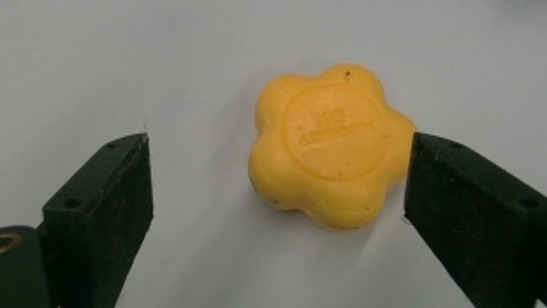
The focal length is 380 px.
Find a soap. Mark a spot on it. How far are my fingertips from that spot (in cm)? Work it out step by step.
Where the fingertips would meet: pixel (273, 157), depth ≈ 11.2 cm
Soap: pixel (328, 146), depth ≈ 13.4 cm
Forward = object depth - fingertip depth = 13.4 - 11.2 = 2.2 cm
Right of the fingertips ≈ 2.1 cm
Down from the fingertips ≈ -0.2 cm
Total distance = √(forward² + right² + down²) = √(2.2² + 2.1² + (-0.2)²) = 3.0 cm
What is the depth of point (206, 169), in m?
0.17
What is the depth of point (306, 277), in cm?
15.0
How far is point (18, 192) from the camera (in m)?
0.17
